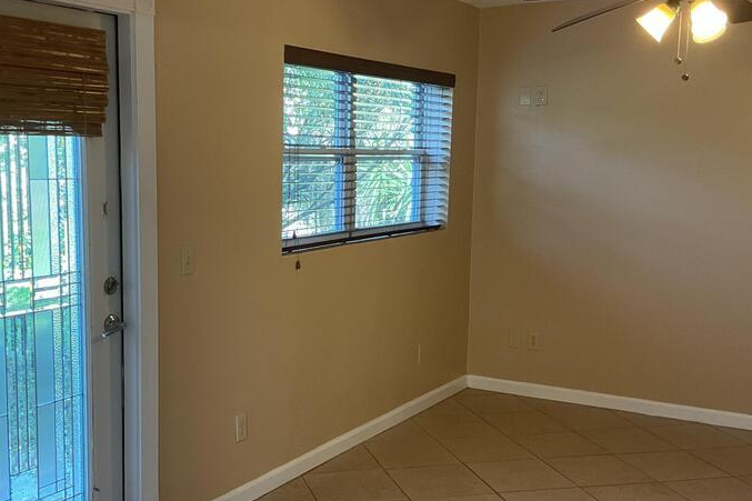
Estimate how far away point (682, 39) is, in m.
3.482
